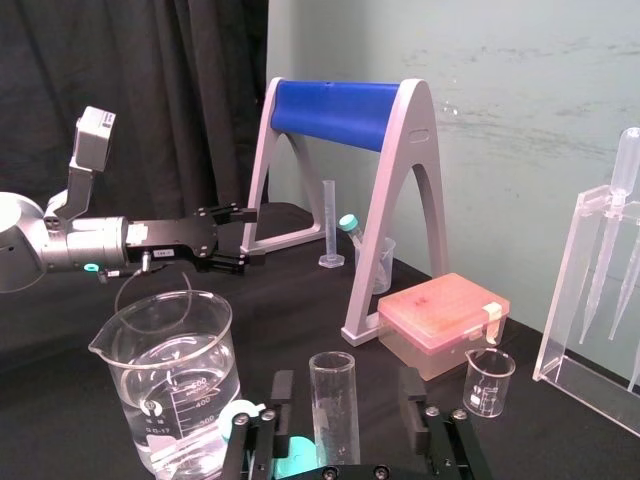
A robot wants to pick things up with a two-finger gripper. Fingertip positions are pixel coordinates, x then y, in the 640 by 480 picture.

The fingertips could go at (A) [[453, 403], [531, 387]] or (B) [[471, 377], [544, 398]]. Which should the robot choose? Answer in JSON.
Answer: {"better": "A", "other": "finger_hits_object"}

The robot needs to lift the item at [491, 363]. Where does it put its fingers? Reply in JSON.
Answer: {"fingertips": [[450, 376], [522, 397]]}

